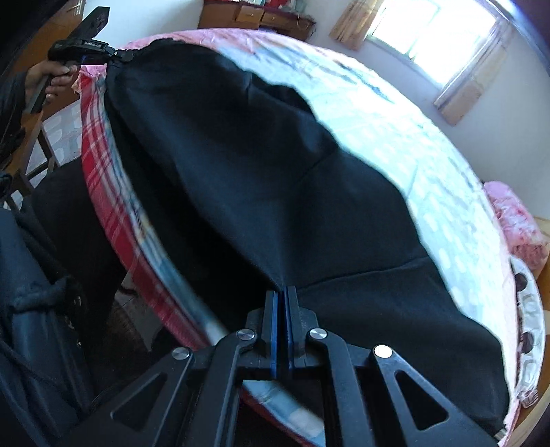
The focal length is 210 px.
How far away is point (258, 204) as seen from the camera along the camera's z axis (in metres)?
0.158

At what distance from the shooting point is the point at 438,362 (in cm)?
13.6

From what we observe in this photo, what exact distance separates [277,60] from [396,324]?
58.2cm

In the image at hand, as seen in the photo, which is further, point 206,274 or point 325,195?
point 325,195

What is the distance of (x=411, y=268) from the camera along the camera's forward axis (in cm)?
18.5

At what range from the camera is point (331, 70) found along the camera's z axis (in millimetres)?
497

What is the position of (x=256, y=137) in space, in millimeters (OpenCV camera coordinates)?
(-19, -93, 182)

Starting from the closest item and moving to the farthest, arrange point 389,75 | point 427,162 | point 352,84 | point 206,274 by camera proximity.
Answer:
point 206,274 < point 427,162 < point 352,84 < point 389,75

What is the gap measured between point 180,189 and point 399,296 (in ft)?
0.655

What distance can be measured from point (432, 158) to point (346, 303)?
53.4cm

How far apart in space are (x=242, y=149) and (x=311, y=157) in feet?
0.216

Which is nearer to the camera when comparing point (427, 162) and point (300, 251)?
point (300, 251)

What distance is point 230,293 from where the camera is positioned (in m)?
0.123

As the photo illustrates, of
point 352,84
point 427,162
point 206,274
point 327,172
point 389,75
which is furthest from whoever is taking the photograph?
point 389,75

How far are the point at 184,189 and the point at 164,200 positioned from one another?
1.8 centimetres

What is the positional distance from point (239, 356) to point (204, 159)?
14.6 cm

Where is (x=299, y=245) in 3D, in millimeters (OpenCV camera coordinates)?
(16, 7, 155)

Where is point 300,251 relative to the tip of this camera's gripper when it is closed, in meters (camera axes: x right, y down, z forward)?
(0.016, -0.026, 0.024)

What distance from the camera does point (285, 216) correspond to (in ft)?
0.533

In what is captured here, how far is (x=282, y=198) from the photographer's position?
16.9cm

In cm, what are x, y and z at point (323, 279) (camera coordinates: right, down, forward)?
(3.4, 3.1, 14.9)

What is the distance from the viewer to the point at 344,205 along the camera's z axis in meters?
0.180

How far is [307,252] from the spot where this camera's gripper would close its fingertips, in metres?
0.041

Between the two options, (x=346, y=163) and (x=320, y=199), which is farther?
(x=346, y=163)

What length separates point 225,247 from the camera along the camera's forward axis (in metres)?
0.130

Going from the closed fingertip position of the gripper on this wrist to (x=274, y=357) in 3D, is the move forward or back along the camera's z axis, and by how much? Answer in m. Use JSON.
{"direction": "back", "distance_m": 0.063}

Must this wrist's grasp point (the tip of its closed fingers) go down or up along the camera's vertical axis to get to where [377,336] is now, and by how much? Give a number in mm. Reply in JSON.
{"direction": "down", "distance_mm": 42}
